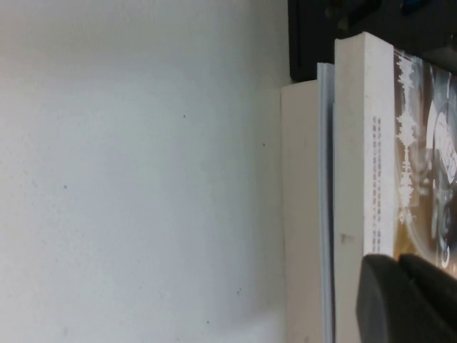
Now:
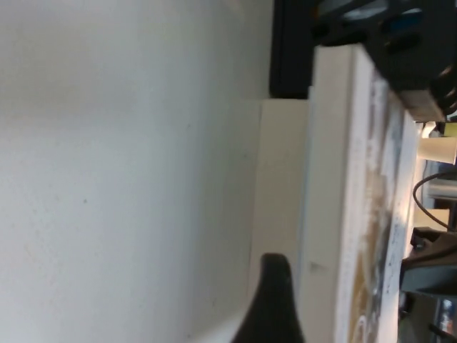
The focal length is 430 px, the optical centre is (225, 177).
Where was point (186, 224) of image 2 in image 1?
[172, 209]
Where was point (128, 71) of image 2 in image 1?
[88, 74]
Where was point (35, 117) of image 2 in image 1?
out of view
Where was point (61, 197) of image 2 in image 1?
[24, 183]
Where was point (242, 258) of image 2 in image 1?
[252, 246]
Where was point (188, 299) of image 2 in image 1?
[183, 282]
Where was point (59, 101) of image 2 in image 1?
[16, 103]
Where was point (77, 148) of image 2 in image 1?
[38, 141]
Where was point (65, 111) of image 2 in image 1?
[22, 110]
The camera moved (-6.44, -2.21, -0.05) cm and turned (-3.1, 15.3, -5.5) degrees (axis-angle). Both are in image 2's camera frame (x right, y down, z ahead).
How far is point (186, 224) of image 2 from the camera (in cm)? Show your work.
Same point in image 1: (172, 209)
Lens distortion: small
Corrected for the turn = (172, 209) rotated by (3.1, -15.3, 5.5) degrees = (47, 176)
Shift in x = 47 - 186 = -139 px
Pixels from centre = 47 - 225 = -178 px
Depth = (focal length * move right - pixels from centre * move ahead) / shift = (430 * (-6.44) - (-178) * (-0.05)) / (-139) = (-2769.2 - 8.9) / (-139) = -2778.1 / (-139) = 20.0 cm
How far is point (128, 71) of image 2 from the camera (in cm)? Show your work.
Same point in image 1: (88, 74)
Lens distortion: small
Corrected for the turn = (88, 74) rotated by (3.1, -15.3, 5.5) degrees = (-43, 13)
Shift in x = -43 - 128 = -171 px
Pixels from centre = -43 - 225 = -268 px
Depth = (focal length * move right - pixels from centre * move ahead) / shift = (430 * (-6.44) - (-268) * (-0.05)) / (-171) = (-2769.2 - 13.4) / (-171) = -2782.6 / (-171) = 16.3 cm
